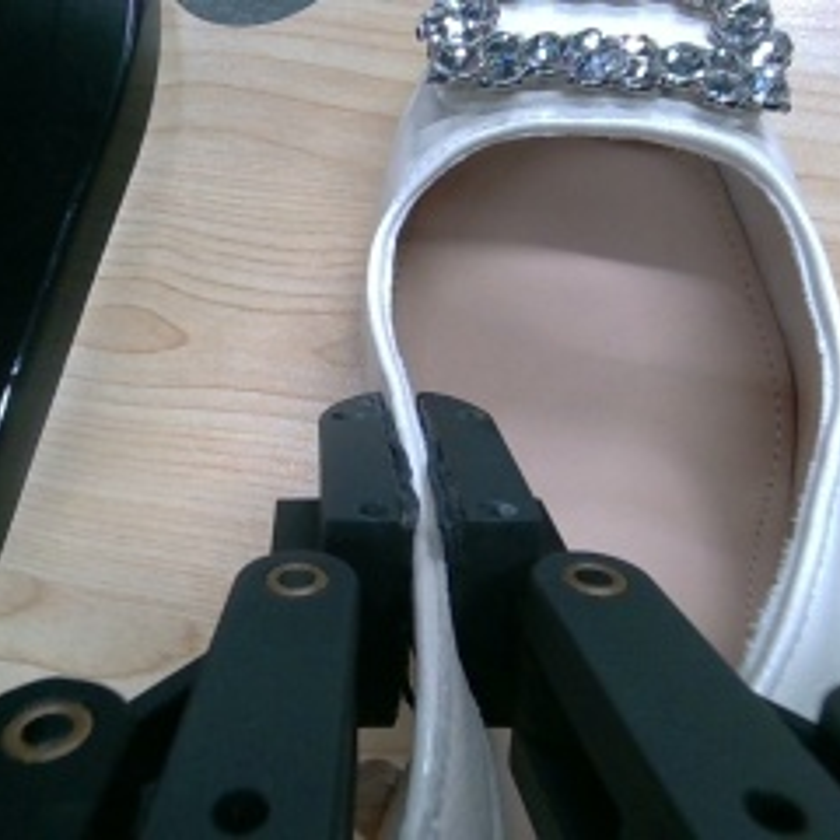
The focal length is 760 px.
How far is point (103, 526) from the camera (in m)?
0.154
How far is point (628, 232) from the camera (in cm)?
14.9
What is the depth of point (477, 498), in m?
0.083
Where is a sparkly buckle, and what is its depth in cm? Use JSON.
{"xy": [729, 75], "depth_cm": 10.9}
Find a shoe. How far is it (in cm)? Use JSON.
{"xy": [603, 299], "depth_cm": 14.7}
